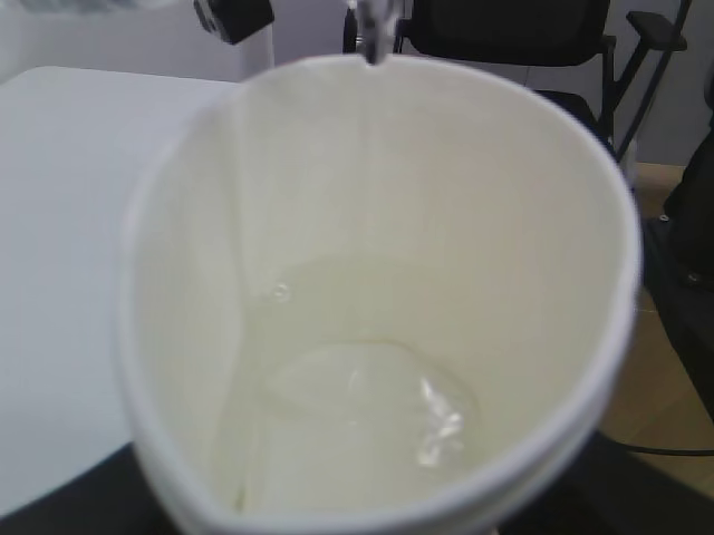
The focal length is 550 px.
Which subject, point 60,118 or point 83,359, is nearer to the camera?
point 83,359

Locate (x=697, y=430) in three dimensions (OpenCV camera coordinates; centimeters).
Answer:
(68.5, 36.5, 111.2)

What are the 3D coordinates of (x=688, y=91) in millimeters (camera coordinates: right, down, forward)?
(1037, -492, 1732)

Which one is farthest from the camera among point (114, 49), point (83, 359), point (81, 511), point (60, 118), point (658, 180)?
point (658, 180)

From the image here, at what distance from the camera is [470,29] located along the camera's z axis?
1.43 m

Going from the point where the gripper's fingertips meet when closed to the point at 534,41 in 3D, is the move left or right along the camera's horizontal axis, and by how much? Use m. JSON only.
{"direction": "right", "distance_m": 0.460}

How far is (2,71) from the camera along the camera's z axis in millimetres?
680

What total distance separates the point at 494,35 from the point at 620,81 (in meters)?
0.35

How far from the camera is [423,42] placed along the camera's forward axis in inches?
57.76

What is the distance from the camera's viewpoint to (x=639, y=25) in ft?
4.16

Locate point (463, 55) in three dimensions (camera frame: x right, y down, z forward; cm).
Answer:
(28.6, -52.2, 148.1)

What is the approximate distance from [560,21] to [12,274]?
1.40 metres

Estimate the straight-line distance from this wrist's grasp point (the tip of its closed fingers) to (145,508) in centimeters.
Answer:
6.2

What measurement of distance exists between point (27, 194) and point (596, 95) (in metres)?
1.64

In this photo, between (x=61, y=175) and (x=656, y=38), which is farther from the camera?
(x=656, y=38)

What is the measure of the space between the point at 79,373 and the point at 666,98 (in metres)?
1.91

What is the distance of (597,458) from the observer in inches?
3.06

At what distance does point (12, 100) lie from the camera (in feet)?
2.05

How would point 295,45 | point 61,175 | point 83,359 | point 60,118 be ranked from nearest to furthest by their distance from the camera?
1. point 83,359
2. point 61,175
3. point 60,118
4. point 295,45

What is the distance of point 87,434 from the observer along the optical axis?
0.991 feet

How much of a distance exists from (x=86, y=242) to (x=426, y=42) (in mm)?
1234

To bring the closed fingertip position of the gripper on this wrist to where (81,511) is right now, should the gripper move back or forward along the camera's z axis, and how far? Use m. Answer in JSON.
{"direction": "back", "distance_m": 0.055}

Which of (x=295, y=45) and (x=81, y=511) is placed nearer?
(x=81, y=511)

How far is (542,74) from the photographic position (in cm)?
168.9

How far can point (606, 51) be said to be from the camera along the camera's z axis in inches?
58.06

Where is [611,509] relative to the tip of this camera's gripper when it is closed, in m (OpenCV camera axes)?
(0.027, -0.001, -0.056)

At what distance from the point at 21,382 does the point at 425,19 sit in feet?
4.41
